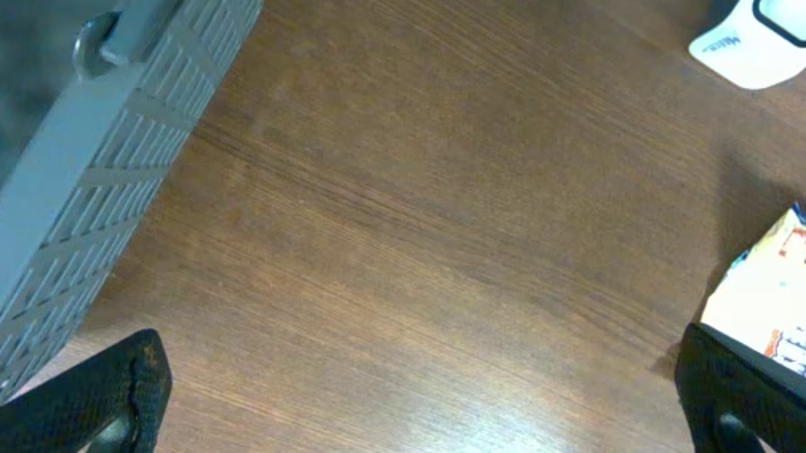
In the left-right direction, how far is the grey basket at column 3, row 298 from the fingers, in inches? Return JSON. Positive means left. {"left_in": 4.8}
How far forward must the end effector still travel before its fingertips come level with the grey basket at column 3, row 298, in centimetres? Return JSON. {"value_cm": 4.6}
